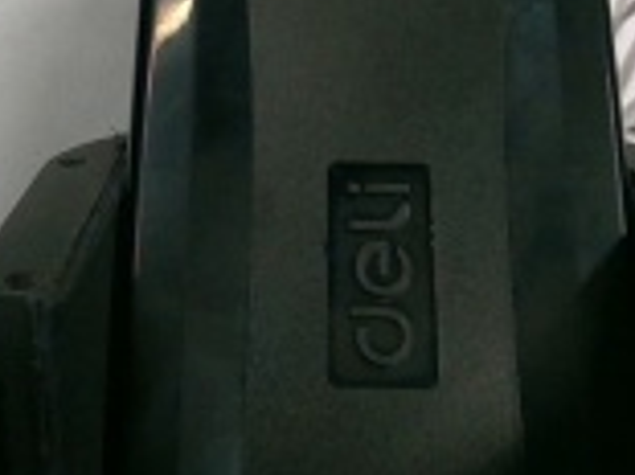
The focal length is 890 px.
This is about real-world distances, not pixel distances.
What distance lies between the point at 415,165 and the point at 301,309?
0.02 m

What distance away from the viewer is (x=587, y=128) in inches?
3.20

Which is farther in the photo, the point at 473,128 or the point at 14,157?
the point at 14,157

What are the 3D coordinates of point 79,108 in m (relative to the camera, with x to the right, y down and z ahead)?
(-0.038, -0.021, 0.139)

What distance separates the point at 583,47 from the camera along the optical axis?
8.2 centimetres

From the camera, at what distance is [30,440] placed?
67mm

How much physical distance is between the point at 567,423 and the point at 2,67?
10.4cm

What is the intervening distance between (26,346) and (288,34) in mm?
36

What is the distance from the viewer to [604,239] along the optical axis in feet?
0.26

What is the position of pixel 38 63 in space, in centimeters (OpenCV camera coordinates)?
(-4.5, -2.8, 14.0)

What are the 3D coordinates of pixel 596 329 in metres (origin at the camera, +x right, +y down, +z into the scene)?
(0.024, 0.008, 0.079)

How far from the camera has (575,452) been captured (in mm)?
76

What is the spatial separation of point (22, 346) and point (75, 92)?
0.271ft

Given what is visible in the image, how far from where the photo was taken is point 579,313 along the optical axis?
0.258 ft

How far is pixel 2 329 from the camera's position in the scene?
65 millimetres

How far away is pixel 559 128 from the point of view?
8.1 cm

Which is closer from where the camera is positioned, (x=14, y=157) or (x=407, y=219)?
(x=407, y=219)

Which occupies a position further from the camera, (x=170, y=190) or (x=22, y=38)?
(x=22, y=38)

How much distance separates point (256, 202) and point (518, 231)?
0.076ft

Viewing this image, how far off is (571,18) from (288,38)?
27 mm

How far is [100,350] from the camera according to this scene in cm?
7.5
